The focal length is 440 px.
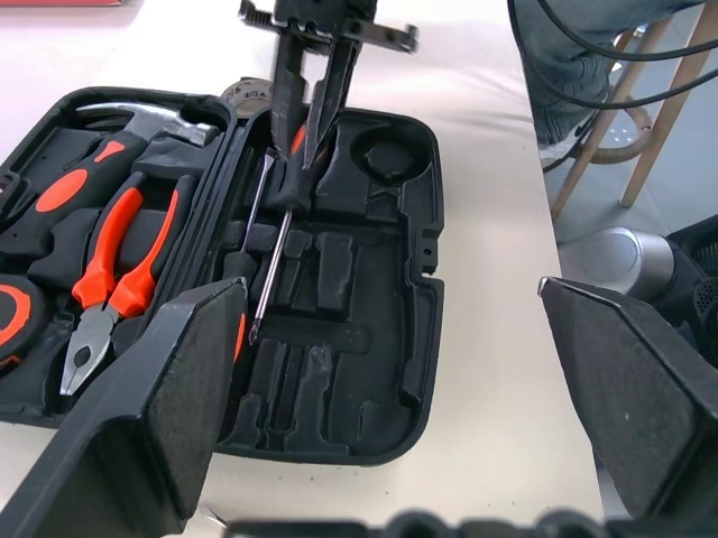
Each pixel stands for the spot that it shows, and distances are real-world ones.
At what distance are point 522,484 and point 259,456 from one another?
13.0 cm

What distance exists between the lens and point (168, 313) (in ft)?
0.251

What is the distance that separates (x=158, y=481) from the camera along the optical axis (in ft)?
0.212

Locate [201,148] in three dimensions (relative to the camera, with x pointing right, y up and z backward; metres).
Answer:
(-0.107, 0.083, -0.300)

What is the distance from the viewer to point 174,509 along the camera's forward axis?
0.228 feet

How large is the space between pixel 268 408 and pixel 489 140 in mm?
258

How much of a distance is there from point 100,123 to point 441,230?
0.849 ft

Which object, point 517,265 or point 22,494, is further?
point 517,265

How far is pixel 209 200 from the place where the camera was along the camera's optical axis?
0.272 metres

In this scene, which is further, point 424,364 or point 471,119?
point 471,119

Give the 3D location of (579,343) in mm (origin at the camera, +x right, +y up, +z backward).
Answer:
(44, -14, -87)

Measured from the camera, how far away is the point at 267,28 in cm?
22.8

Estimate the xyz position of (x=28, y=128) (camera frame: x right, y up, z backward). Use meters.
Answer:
(-0.224, 0.097, -0.298)

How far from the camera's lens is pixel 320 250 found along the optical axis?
0.860 ft

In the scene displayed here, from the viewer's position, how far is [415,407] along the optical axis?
221mm

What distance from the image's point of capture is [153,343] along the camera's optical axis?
0.227 feet

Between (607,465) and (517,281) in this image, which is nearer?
(607,465)

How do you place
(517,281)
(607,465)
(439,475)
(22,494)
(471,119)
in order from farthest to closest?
(471,119) → (517,281) → (439,475) → (607,465) → (22,494)

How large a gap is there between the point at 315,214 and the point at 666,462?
9.29 inches

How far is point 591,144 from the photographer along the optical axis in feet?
3.349

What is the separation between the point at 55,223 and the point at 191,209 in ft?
0.259

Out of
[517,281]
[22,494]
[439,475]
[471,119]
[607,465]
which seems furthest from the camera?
[471,119]

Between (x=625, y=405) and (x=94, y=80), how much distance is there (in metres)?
0.387
